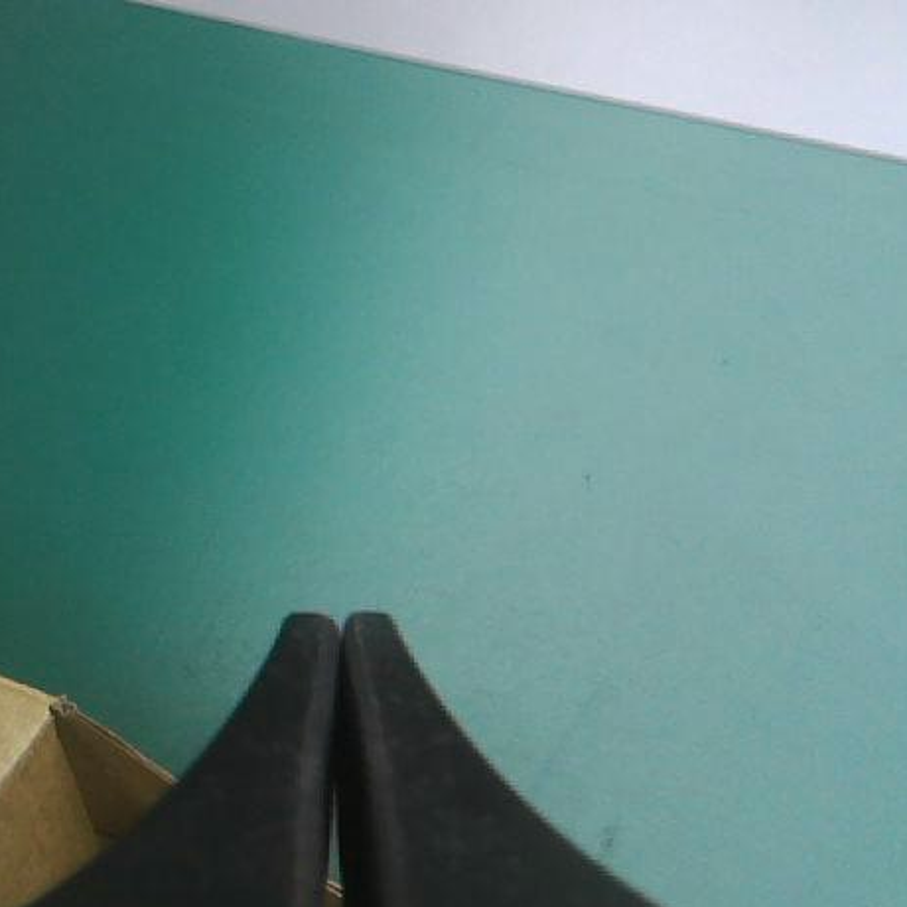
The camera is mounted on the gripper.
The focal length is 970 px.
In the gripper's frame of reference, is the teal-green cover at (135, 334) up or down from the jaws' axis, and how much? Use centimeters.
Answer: You'd move 5.4 centimeters down.
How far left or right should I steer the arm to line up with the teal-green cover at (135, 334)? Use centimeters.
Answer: Estimate: 9.7 centimeters to the left.
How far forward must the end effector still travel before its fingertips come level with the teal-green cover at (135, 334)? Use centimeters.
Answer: About 36.2 centimeters, forward only.
